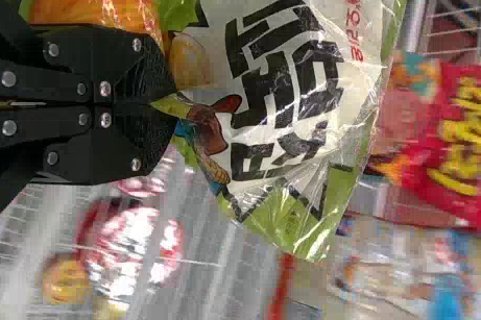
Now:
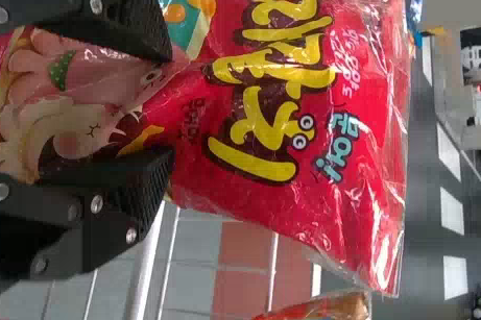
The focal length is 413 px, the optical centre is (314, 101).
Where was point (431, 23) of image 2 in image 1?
out of view
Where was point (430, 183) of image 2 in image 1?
out of view
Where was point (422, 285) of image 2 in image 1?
out of view
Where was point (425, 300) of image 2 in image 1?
out of view
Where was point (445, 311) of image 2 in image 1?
out of view
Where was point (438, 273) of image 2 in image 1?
out of view
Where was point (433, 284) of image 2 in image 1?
out of view
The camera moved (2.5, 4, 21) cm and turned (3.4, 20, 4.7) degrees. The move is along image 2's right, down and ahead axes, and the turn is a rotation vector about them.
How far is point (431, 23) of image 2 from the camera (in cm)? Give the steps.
Same point in image 1: out of view, so can't triangulate
Depth by eye ≈ 227.5 cm
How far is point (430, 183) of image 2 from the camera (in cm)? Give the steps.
Same point in image 1: out of view, so can't triangulate
Depth by eye ≈ 521.9 cm
